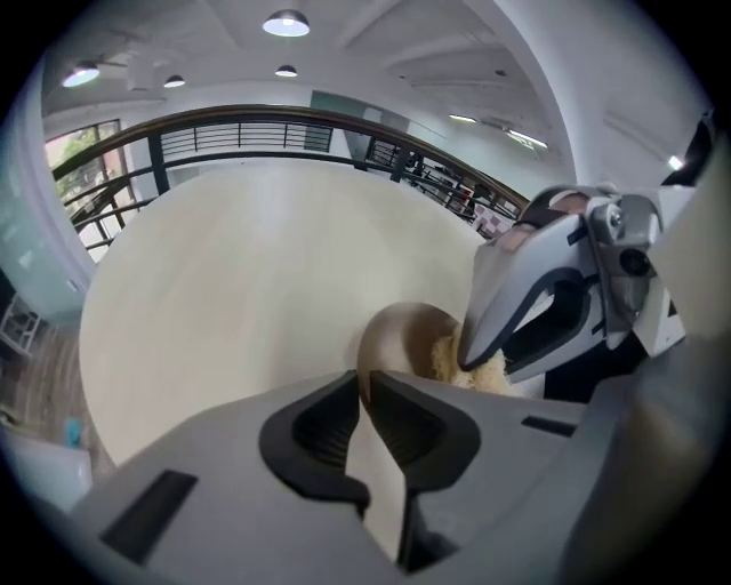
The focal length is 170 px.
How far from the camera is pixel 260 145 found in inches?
165.46

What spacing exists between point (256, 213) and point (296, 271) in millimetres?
180

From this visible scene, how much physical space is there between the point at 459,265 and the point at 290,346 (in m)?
0.35

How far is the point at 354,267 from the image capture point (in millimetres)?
248

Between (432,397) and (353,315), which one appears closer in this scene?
(432,397)

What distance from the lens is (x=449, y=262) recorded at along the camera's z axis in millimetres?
338

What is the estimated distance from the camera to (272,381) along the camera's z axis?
129mm

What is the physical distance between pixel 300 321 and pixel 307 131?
6871 mm

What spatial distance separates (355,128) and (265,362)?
3.377ft

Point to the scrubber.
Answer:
(447, 357)

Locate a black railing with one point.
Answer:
[246, 137]

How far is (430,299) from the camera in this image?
245mm

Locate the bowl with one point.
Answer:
(400, 338)

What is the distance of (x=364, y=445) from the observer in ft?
0.37

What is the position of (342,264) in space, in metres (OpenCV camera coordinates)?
(-0.031, -0.034, 0.246)

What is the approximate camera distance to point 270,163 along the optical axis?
0.51m

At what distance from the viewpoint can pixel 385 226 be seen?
1.186 feet

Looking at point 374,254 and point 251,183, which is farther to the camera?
point 251,183

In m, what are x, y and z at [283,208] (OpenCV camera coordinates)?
(-0.161, -0.161, 0.313)
